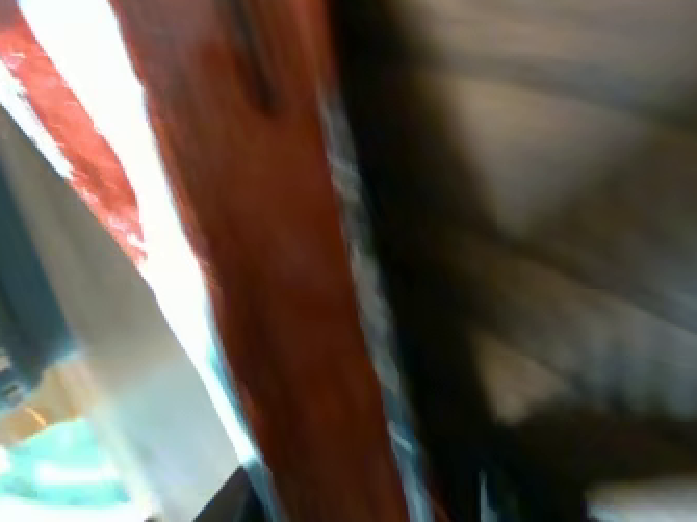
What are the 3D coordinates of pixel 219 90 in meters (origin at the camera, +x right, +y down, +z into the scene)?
(-0.014, -0.018, 0.072)

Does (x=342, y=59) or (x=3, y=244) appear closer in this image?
(x=342, y=59)

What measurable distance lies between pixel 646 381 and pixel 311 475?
0.140ft

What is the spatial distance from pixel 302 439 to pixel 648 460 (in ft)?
0.13

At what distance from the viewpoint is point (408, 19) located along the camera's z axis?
7.2 cm

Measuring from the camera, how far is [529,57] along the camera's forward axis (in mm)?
62

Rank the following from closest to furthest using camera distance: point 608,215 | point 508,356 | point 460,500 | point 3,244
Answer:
point 608,215, point 508,356, point 460,500, point 3,244

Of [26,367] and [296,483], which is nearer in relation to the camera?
[296,483]

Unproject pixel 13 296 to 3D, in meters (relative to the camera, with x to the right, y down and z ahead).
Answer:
(-0.240, 0.025, 0.486)

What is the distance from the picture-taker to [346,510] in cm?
9.0

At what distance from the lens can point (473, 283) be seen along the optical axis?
8.2 cm

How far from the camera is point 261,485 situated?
0.08 metres

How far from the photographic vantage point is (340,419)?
86 mm

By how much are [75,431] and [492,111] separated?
41.21 inches

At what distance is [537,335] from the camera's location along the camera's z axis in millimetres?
76

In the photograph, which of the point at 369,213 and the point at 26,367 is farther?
the point at 26,367

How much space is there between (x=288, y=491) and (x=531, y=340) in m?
0.04

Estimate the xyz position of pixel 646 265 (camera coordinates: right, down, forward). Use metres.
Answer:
(0.027, 0.000, 0.060)

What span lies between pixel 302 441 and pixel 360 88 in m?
0.04

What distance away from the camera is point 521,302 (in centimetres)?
7.6

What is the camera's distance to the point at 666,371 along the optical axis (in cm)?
6.3

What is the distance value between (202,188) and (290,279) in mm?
15

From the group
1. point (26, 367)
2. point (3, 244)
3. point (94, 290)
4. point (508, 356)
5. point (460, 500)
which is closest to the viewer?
point (508, 356)
